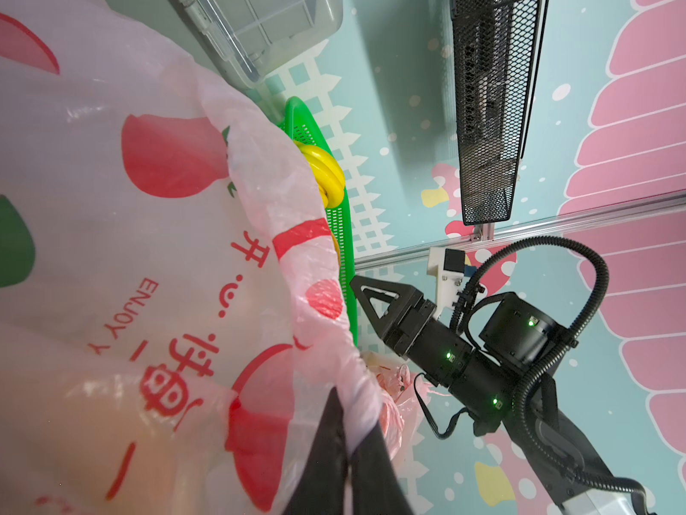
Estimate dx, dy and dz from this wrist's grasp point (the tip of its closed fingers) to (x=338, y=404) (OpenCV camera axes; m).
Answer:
(-0.002, -0.009, -0.014)

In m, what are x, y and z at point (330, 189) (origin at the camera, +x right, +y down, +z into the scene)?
(-0.022, -0.117, 0.519)

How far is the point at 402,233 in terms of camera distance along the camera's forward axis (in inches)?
35.24

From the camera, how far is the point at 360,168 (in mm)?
685

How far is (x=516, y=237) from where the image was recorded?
85.9cm

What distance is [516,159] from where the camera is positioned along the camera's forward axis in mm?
436

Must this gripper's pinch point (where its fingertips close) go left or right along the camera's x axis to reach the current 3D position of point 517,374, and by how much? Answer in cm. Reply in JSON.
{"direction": "right", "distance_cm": 17.5}

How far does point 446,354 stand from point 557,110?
0.566m

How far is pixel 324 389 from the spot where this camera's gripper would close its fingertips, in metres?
0.010

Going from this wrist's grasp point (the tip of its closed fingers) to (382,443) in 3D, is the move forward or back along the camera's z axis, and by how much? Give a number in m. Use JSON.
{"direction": "back", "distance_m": 0.026}

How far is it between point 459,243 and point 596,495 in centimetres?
71.2

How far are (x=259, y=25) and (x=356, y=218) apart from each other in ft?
2.006

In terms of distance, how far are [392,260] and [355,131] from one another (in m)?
0.469

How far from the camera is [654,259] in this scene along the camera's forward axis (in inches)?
28.22

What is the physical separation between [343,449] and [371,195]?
28.47 inches

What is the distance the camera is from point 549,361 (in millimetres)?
275

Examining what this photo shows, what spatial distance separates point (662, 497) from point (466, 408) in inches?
21.86

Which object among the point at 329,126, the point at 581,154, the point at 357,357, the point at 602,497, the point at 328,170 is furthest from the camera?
the point at 581,154

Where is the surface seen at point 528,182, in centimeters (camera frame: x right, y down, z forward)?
(47.7, -18.1, 73.3)

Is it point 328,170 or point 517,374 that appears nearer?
point 517,374

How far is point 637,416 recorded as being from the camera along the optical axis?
0.596m

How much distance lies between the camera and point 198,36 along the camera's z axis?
0.237 metres

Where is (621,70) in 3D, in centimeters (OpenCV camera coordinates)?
(51.3, -32.3, 51.5)

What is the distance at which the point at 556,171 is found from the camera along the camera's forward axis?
0.706 meters

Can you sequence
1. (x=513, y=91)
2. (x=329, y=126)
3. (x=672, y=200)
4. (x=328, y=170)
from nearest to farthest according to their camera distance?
1. (x=513, y=91)
2. (x=328, y=170)
3. (x=329, y=126)
4. (x=672, y=200)

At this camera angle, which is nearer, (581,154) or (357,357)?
(357,357)

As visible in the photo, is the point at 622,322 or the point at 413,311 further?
the point at 622,322
